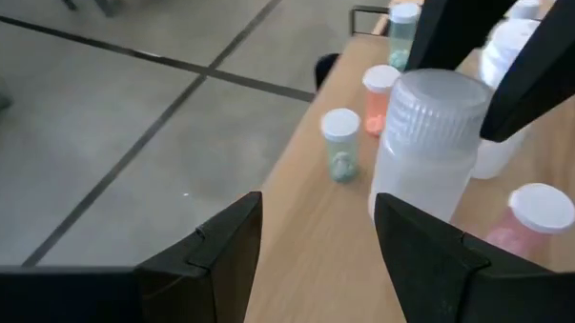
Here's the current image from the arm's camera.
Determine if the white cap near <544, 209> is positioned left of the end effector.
no
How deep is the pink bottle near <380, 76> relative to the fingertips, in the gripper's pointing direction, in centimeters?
14.7 centimeters
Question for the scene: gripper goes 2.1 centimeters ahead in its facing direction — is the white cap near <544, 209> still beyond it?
yes
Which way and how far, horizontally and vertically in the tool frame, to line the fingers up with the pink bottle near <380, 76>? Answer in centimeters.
right by 5.4 centimeters / up by 3.1 centimeters
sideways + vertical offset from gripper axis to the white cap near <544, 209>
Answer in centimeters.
right by 11.8 centimeters / down by 2.6 centimeters
